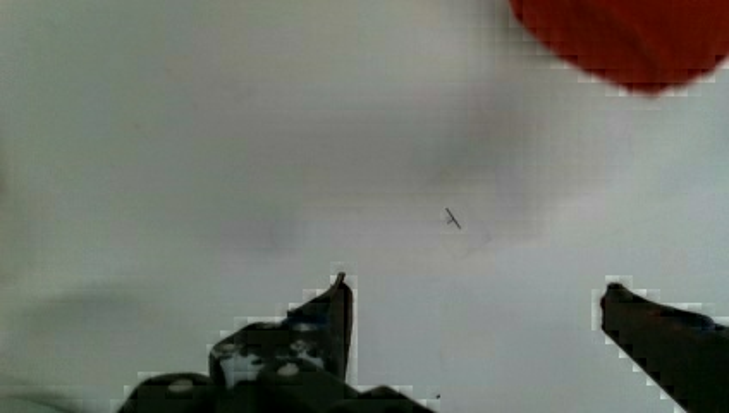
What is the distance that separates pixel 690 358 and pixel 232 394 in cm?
10.4

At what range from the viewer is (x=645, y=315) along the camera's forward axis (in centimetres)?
14.5

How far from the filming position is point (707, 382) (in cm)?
11.8

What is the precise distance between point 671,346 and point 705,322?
0.011m

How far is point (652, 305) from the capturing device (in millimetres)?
144

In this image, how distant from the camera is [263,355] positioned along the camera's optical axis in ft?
0.352

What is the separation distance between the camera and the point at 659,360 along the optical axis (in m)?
0.138

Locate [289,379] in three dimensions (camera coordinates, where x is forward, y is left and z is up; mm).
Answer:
(97, 15, -32)

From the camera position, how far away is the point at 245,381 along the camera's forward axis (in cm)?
10.2

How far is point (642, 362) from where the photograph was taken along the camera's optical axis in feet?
0.479

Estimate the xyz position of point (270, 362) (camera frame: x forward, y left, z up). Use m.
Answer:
(0.103, 0.020, -0.031)

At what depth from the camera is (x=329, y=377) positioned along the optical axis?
0.325 ft

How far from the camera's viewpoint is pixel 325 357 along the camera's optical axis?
0.111m

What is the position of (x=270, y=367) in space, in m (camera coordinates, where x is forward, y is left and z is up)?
(0.101, 0.020, -0.031)
